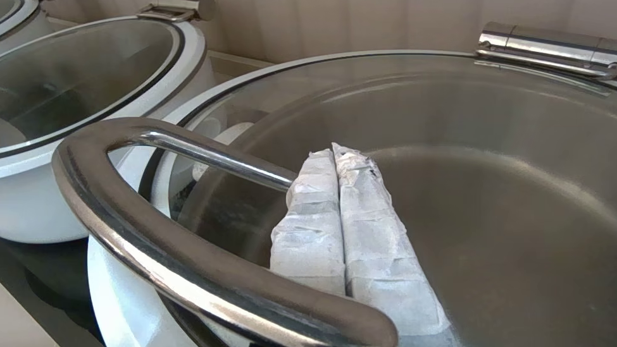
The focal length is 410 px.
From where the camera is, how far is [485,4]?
38.2cm

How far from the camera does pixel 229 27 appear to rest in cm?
62.1

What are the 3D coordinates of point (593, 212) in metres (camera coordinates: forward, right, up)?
(0.264, 0.186, -0.025)

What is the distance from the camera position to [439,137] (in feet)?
1.072

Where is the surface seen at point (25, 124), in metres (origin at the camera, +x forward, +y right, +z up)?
(0.490, -0.347, 0.061)

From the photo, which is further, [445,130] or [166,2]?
[166,2]

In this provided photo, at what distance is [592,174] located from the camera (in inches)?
10.58

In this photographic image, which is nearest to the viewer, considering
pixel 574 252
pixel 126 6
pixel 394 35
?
pixel 574 252

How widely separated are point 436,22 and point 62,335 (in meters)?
0.456

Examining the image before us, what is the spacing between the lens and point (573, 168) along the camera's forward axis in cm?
27.8

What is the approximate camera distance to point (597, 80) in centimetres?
28.7

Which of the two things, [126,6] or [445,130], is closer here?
[445,130]

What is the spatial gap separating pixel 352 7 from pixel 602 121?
0.296 metres

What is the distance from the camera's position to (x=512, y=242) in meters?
0.273

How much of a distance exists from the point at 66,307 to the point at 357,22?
42.3cm

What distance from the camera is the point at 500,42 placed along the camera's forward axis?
33.3cm

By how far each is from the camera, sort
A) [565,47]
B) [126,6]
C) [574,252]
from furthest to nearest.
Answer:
1. [126,6]
2. [565,47]
3. [574,252]

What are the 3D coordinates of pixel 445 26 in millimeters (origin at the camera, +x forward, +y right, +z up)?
(416, 139, 150)

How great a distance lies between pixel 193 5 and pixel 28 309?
1.283 ft

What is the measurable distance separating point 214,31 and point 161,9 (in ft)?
0.355

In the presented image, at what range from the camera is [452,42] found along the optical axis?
1.378ft

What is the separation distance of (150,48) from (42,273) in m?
0.289

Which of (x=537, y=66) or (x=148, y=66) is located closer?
(x=537, y=66)
